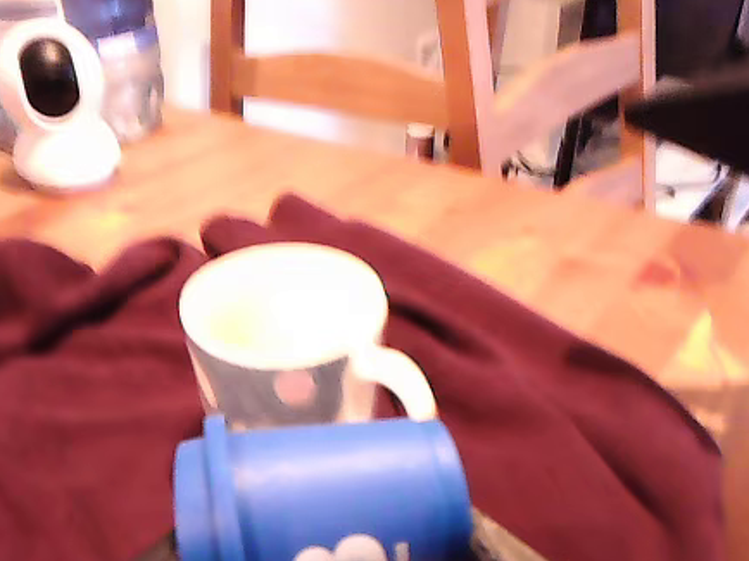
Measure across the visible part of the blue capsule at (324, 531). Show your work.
Actual size ≈ 4.5 cm
Endpoints: (175, 531), (472, 531)
Size in pixels = 472 - 175 = 297 px
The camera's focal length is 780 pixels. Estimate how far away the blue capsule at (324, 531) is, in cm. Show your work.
Depth = focal length · actual size / size in pixels = 780 · 4.5 / 297 = 11.8 cm
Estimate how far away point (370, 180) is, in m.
0.62
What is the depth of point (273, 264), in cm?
34.5
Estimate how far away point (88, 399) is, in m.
0.40
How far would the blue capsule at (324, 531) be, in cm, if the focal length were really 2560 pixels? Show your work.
Depth = focal length · actual size / size in pixels = 2560 · 4.5 / 297 = 38.8 cm
